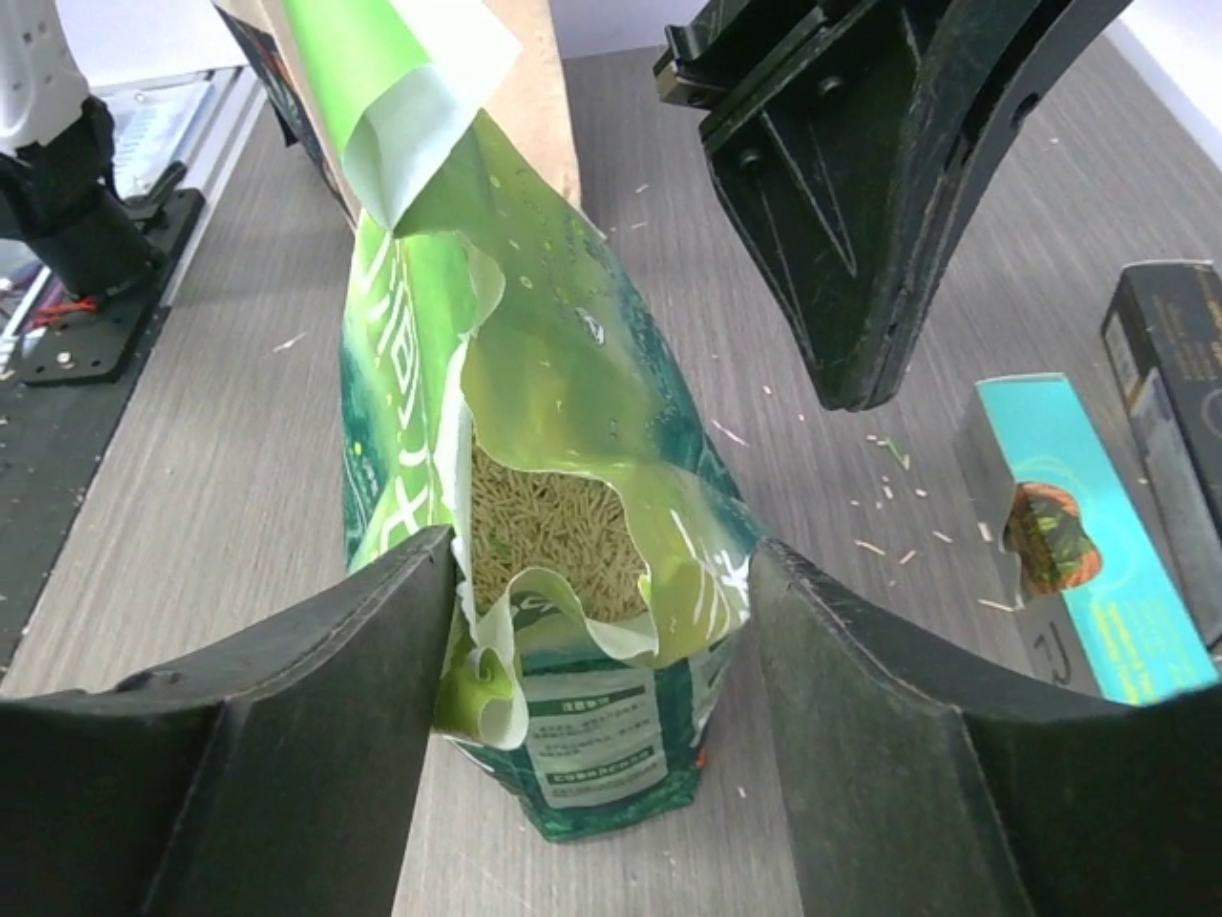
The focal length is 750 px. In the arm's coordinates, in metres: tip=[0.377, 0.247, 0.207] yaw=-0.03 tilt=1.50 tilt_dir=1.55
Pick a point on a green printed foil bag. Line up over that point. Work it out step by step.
Green printed foil bag: at (527, 362)
Spot straight below the gripper: (645, 774)
Offset right in the picture ~ -0.017 m
Offset up in the picture ~ 0.047 m
Picture right, in the arm's axes = (cos(yaw), sin(yaw)) = (cos(-0.03), sin(-0.03)) = (1.000, -0.030)
Picture up, in the arm's axes = (-sin(yaw), cos(yaw)) = (0.030, 1.000)
Move = offset right * picture right + offset up * picture up = -0.017 * (1.000, -0.030) + 0.047 * (0.030, 1.000) = (-0.016, 0.048) m
Target = tip + move = (0.377, 0.247) + (-0.016, 0.048) = (0.361, 0.295) m
Length of the move = sqrt((-0.016)**2 + 0.048**2) = 0.051 m
Lined up before moving (within 0.02 m)? 0.051 >= 0.02, so no
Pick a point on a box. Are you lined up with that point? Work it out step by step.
Box: at (1104, 625)
Spot straight below the gripper: (645, 774)
Offset right in the picture ~ 0.171 m
Offset up in the picture ~ 0.036 m
Picture right, in the arm's axes = (cos(yaw), sin(yaw)) = (cos(-0.03), sin(-0.03)) = (1.000, -0.030)
Picture up, in the arm's axes = (-sin(yaw), cos(yaw)) = (0.030, 1.000)
Move = offset right * picture right + offset up * picture up = 0.171 * (1.000, -0.030) + 0.036 * (0.030, 1.000) = (0.172, 0.031) m
Target = tip + move = (0.377, 0.247) + (0.172, 0.031) = (0.549, 0.278) m
Length of the move = sqrt(0.172**2 + 0.031**2) = 0.175 m
Lined up (within 0.02 m)? 0.175 >= 0.02, so no
